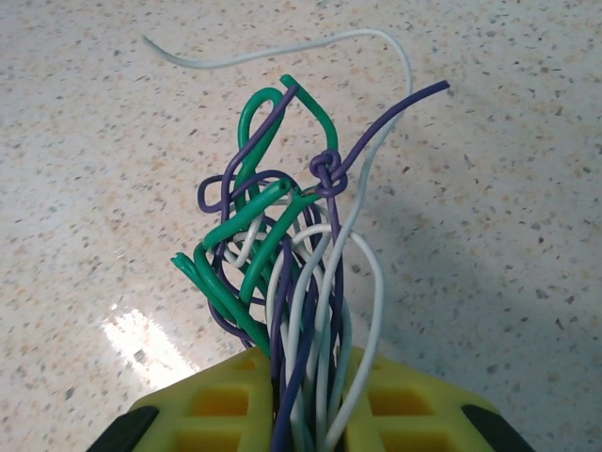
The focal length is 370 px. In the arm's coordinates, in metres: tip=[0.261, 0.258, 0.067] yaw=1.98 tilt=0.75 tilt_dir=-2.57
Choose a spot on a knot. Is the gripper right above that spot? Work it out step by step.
Knot: at (324, 164)
Where the gripper would land: (307, 366)
Gap right in the picture ≈ 0.007 m
Gap up in the picture ≈ 0.045 m
Picture right, in the arm's axes = (cos(yaw), sin(yaw)) = (cos(1.98), sin(1.98)) = (-0.398, 0.917)
Picture up, in the arm's axes = (-sin(yaw), cos(yaw)) = (-0.917, -0.398)
Move = gap right × picture right + gap up × picture up = 0.007 × (-0.398, 0.917) + 0.045 × (-0.917, -0.398) = (-0.044, -0.011) m
New position = tip + move = (0.261, 0.258) + (-0.044, -0.011) = (0.217, 0.247) m
Distance to move = √((-0.044)² + (-0.011)²) = 0.045 m
Lined up (within 0.02 m)? 0.045 ≥ 0.02, so no
